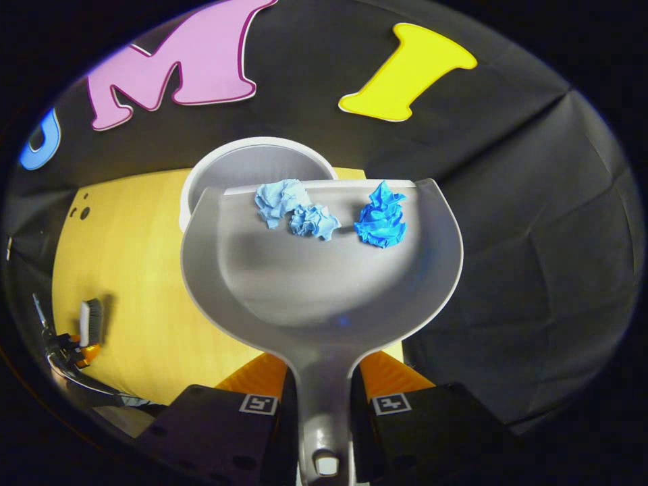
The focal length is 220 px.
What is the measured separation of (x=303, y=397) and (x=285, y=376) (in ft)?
0.054

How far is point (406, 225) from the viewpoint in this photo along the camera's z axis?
0.571ft

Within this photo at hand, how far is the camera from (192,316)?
0.300 m

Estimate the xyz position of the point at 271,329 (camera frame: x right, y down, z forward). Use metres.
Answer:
(-0.038, 0.070, 0.139)

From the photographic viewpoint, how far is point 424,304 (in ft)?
0.433

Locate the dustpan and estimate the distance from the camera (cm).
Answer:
(319, 277), 17.1 cm

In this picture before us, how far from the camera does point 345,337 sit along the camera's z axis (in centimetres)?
13.6

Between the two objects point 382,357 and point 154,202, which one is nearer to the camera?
point 382,357

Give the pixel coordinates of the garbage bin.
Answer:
(252,162)

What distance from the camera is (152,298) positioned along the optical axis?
285mm

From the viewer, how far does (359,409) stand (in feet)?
0.208

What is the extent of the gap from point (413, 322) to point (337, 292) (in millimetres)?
66

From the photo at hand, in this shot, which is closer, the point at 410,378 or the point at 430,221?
the point at 410,378

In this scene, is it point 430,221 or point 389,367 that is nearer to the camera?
point 389,367

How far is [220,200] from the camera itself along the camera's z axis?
0.190m

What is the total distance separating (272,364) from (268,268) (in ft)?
0.297

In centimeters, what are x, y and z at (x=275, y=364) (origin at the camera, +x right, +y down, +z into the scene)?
(-2.8, 7.9, 10.3)

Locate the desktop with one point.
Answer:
(138,284)

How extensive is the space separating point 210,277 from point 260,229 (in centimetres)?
6.4

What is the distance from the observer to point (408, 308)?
143 mm
